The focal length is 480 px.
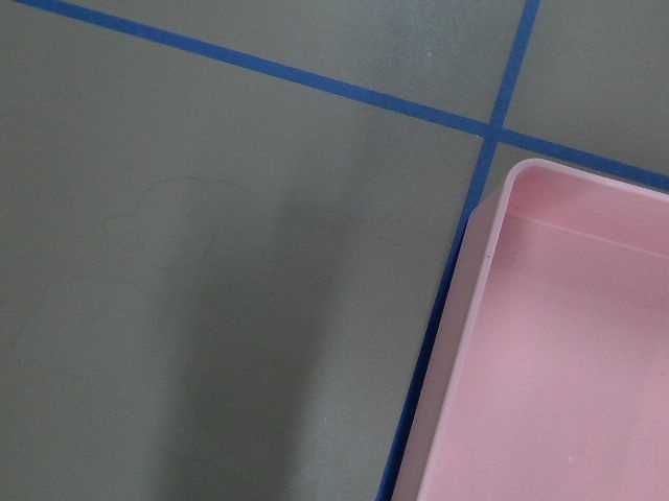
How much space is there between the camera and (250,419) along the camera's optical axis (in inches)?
13.30

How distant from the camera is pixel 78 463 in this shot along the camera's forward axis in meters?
0.34

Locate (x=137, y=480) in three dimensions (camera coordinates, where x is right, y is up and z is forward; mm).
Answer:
(-139, -163, 339)

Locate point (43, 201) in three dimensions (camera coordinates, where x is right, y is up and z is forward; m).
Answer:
(-0.211, 0.034, 0.347)

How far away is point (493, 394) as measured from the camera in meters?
0.33

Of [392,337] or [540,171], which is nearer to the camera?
[540,171]

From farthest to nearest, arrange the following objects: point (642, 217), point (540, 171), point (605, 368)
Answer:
point (605, 368) > point (642, 217) > point (540, 171)

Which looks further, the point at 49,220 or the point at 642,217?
the point at 49,220

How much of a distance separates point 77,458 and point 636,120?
0.46m

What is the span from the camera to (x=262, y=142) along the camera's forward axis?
1.132 feet

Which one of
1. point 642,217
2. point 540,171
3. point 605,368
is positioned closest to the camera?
point 540,171

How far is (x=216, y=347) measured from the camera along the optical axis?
340mm

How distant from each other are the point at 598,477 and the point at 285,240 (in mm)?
269

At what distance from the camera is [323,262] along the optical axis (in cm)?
34.1

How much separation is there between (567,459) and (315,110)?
0.30m

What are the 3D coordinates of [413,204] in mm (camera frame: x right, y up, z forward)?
(55, 32, 340)

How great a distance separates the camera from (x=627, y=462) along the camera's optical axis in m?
0.33

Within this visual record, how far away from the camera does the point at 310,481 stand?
0.34 m

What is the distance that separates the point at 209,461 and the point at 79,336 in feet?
0.42

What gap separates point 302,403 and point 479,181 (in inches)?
7.83

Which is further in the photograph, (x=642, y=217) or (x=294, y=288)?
(x=294, y=288)

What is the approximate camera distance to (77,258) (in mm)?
345

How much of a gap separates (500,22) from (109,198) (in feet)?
1.00
